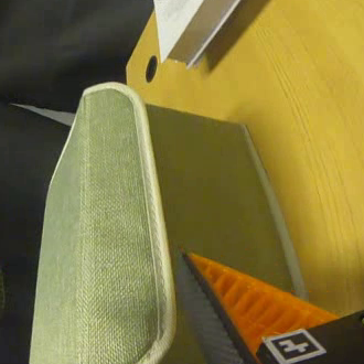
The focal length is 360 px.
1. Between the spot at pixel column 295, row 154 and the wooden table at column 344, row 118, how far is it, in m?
0.061 m
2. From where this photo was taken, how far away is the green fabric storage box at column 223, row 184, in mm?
294 mm
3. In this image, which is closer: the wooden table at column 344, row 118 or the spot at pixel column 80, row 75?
The wooden table at column 344, row 118
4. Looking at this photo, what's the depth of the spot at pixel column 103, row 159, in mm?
238 mm
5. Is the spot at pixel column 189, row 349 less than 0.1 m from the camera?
No
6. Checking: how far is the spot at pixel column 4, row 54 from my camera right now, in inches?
33.0 in
